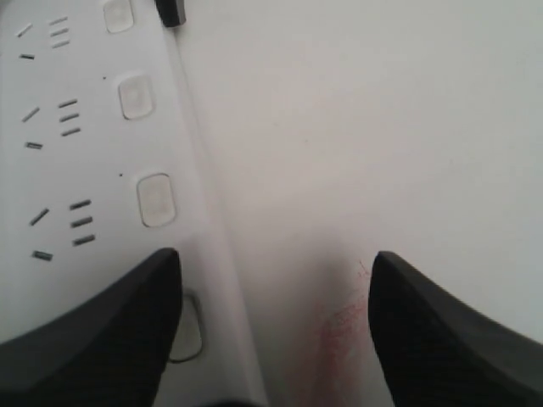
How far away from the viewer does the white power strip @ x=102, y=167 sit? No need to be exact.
15 centimetres.
